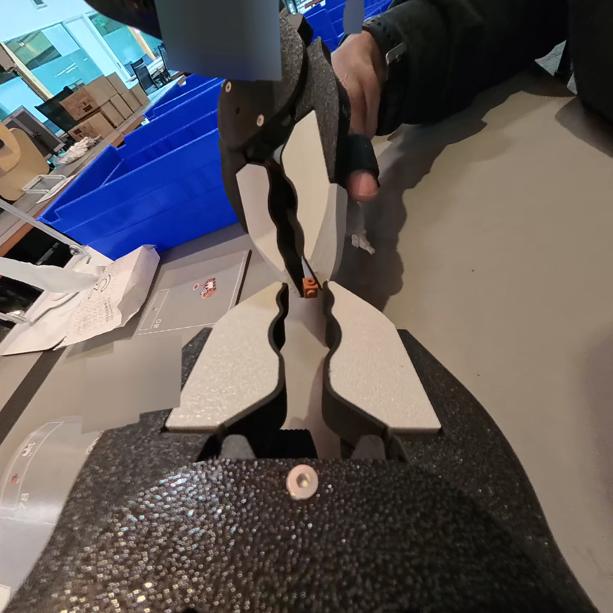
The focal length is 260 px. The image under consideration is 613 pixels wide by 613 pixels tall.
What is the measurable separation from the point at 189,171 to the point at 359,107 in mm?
187

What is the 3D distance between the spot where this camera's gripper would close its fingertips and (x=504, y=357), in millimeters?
118

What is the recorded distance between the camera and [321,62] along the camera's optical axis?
12.9 cm

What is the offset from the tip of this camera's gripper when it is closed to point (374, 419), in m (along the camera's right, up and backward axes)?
(0.018, -0.039, 0.079)

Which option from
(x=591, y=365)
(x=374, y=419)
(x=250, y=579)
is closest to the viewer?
(x=250, y=579)

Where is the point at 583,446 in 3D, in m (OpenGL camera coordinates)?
(0.122, -0.062, -0.114)

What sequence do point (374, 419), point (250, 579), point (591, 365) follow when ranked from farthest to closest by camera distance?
point (591, 365), point (374, 419), point (250, 579)

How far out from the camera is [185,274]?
1.018 ft

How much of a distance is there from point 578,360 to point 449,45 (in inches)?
10.02

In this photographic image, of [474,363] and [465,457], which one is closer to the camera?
[465,457]

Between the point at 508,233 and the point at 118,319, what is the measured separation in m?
0.367

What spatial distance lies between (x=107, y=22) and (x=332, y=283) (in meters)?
7.909

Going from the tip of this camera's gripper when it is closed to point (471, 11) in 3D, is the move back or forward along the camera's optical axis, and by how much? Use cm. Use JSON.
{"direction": "forward", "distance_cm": 5.8}

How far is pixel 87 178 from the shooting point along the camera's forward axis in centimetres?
37.7

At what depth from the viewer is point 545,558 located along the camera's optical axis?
43 mm

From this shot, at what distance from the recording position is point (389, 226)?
0.233m

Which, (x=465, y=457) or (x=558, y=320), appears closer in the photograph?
(x=465, y=457)

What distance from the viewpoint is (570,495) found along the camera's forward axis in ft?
0.352

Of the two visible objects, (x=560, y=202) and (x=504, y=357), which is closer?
(x=504, y=357)

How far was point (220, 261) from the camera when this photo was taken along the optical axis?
11.75 inches

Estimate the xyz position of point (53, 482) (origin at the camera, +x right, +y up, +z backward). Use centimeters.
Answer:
(-15.7, -11.0, -16.0)

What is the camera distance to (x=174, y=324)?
264 mm

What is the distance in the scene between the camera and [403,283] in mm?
194

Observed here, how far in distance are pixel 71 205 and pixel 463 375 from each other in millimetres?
418

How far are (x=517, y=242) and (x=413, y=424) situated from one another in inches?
7.21

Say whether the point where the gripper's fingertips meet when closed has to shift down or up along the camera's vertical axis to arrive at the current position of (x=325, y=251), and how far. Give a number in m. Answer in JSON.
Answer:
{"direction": "up", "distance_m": 0.019}

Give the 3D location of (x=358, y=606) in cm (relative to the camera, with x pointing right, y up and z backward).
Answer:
(0.7, -4.2, -3.6)
